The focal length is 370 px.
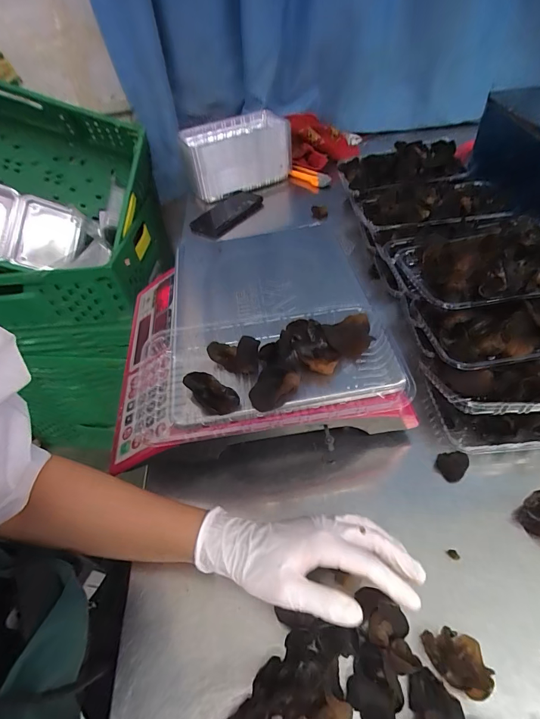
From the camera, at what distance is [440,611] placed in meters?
0.303

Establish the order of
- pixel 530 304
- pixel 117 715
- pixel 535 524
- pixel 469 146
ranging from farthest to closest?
pixel 469 146 → pixel 530 304 → pixel 535 524 → pixel 117 715

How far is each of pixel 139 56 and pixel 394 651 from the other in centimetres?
133.9

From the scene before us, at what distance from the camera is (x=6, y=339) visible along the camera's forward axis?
27.0 cm

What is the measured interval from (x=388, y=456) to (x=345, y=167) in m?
0.605

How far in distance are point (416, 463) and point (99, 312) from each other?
0.824 metres

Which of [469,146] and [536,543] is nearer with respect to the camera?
[536,543]

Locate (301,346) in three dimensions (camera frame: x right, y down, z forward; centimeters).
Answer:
(3.1, -1.3, 35.5)

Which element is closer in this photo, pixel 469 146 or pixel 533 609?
pixel 533 609

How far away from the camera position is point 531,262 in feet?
1.370

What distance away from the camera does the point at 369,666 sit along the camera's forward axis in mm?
281

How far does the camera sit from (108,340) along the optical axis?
0.994m

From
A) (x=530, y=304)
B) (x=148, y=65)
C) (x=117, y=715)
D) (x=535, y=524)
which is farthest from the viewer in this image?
(x=148, y=65)

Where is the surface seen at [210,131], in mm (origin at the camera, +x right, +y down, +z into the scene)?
(-148, -569, 921)

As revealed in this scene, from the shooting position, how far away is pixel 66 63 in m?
1.059

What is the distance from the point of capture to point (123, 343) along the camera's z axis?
98.9cm

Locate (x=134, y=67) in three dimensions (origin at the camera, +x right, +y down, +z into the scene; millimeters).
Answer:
(-373, -803, 1015)

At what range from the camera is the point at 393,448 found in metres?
0.416

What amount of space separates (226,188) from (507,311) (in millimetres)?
730

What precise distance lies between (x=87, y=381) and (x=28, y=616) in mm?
957

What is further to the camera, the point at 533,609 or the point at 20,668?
the point at 533,609

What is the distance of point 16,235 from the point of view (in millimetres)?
952

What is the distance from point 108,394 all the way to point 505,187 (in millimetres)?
1102
